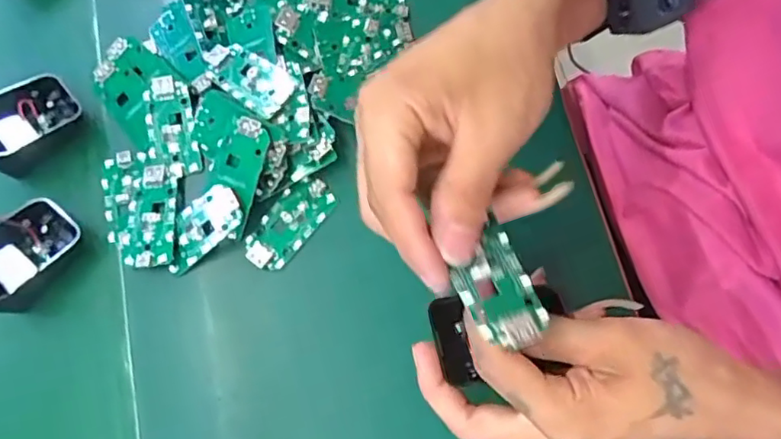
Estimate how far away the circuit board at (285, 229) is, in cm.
34.7
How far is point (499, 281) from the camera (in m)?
0.224
